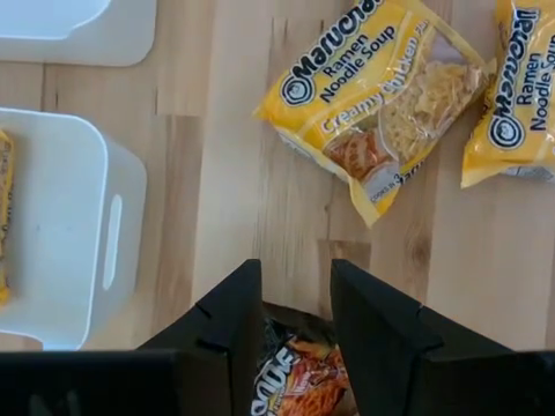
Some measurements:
Which half of the picture would contain the part of the white bin at [73, 242], left or right, after a flip that keeps the top and bottom edges where they are?
=> right
Is the gripper's left side, from the camera's view, the side facing the yellow packet at [361, 108]?
=> no
If the left and right halves of the photo were swapped, would the yellow packet at [361, 108] end up in the right half?
=> no
